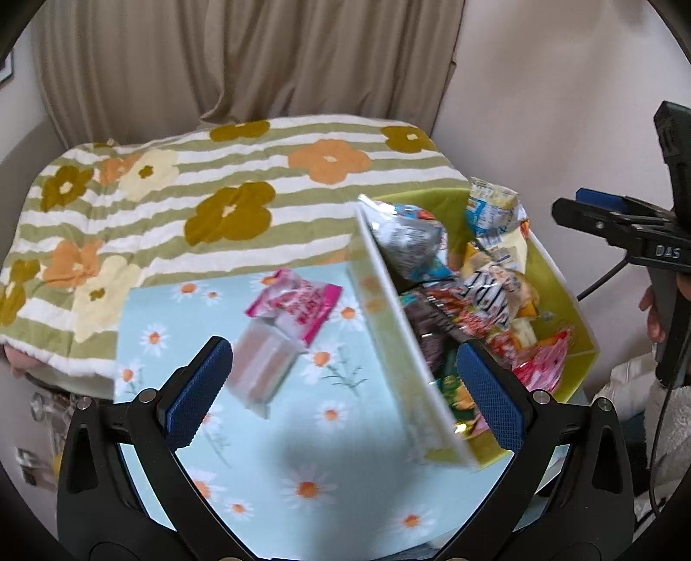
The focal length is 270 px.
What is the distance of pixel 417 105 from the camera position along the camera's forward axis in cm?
121.3

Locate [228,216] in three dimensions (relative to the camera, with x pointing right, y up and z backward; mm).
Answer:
(-334, 133, -695)

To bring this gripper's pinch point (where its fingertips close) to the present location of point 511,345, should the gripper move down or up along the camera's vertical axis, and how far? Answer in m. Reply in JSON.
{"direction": "down", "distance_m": 0.038}

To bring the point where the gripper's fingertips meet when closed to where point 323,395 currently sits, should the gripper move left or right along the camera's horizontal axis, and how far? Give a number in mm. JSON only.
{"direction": "left", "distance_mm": 27}

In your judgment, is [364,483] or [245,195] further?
[245,195]

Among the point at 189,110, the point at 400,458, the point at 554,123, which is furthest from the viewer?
the point at 189,110

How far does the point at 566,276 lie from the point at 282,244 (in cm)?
90.9

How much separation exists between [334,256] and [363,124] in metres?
0.764

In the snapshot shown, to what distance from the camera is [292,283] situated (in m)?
0.329

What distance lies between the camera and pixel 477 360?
3.53 inches

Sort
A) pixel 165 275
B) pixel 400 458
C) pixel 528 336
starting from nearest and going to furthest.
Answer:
pixel 400 458, pixel 528 336, pixel 165 275

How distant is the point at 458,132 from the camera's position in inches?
43.79

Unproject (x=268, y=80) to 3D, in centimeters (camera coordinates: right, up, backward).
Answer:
(-36.4, 86.7, -100.1)

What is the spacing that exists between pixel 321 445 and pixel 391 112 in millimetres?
1526

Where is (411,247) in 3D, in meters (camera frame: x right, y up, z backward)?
(0.067, 0.017, -0.266)

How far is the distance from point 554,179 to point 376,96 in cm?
97.8

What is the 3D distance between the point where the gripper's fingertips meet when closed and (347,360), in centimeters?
21.3

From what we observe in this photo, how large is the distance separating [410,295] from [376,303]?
57 mm

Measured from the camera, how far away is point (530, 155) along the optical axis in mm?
740

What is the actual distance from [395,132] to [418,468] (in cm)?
120.6

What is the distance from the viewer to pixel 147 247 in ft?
1.965

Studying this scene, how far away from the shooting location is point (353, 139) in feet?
3.305

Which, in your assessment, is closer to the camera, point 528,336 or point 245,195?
point 528,336

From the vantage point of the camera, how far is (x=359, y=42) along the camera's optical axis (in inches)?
35.92

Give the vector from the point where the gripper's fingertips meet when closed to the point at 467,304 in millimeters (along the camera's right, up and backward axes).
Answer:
(108, -2, -86)

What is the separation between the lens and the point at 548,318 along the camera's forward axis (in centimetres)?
29.8
